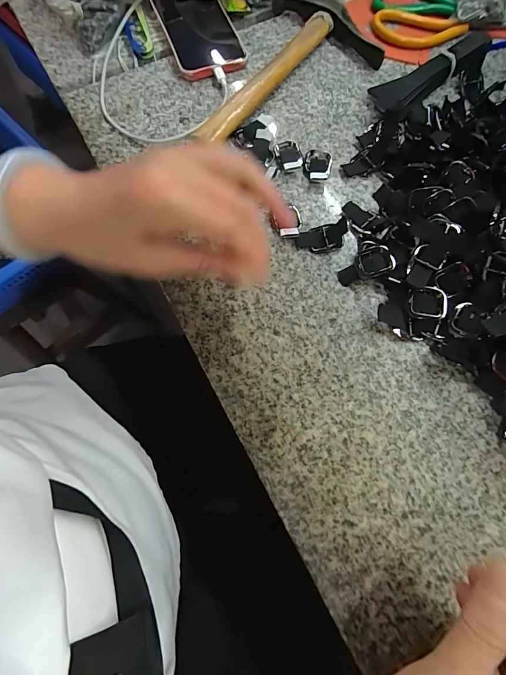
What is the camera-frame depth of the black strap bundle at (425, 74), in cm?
36.6
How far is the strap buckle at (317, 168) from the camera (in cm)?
33.2
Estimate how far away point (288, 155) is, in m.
0.333
